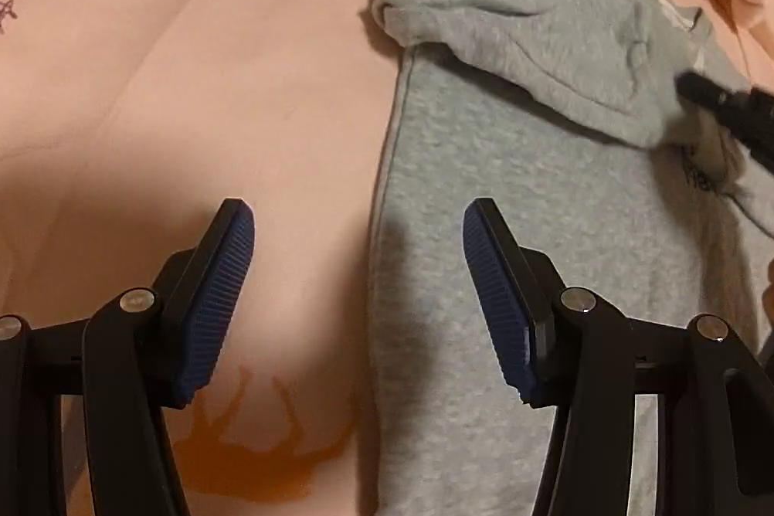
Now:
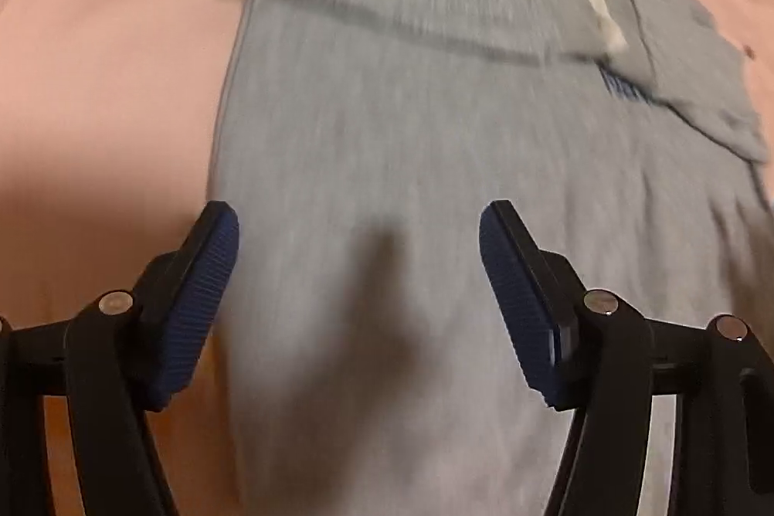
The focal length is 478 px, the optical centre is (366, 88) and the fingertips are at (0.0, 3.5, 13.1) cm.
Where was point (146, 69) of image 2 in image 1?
[312, 120]
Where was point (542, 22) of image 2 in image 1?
[644, 108]
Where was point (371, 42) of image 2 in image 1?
[506, 115]
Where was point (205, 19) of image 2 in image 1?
[365, 76]
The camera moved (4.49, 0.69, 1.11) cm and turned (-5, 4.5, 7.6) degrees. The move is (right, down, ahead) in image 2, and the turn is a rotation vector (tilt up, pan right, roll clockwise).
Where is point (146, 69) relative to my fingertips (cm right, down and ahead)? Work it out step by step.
Match in image 1: (312, 120)
Lens distortion: too large to triangulate
Depth by eye ≈ 15.4 cm
Right of the camera ≈ -7.7 cm
Down from the camera ≈ -0.7 cm
Offset = (right, down, depth) - fingertips = (-7.7, -0.7, 15.4) - (0.0, 3.5, 13.1) = (-7.7, -4.2, 2.3) cm
Between the fingers? no
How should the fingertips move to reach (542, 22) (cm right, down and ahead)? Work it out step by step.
Match in image 1: (644, 108)
Lens distortion: too large to triangulate
Depth by eye ≈ 24.7 cm
Right of the camera ≈ 9.6 cm
Down from the camera ≈ -3.6 cm
Offset = (right, down, depth) - fingertips = (9.6, -3.6, 24.7) - (0.0, 3.5, 13.1) = (9.6, -7.1, 11.6) cm
Between the fingers? no
